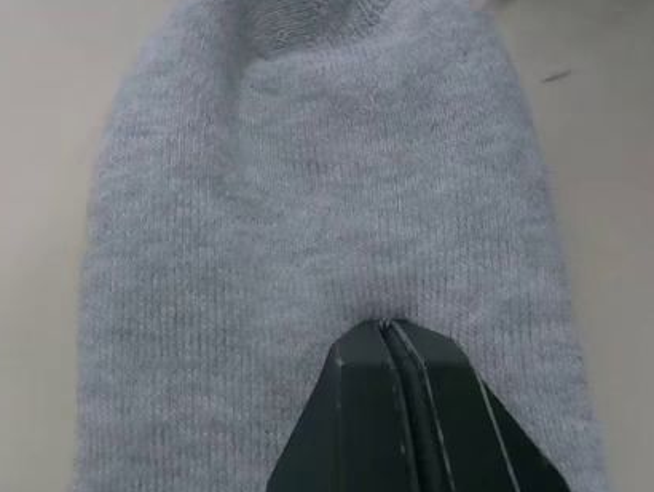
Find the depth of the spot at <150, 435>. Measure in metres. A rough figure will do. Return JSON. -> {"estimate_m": 0.08}
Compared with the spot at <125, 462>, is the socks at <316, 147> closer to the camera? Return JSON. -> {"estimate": false}
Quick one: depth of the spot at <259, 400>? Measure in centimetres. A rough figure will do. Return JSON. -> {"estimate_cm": 9}
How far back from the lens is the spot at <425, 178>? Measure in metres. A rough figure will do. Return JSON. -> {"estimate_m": 0.11}
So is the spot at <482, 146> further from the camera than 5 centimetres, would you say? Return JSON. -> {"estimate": true}
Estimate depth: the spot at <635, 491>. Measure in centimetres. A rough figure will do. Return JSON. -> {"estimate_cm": 8}
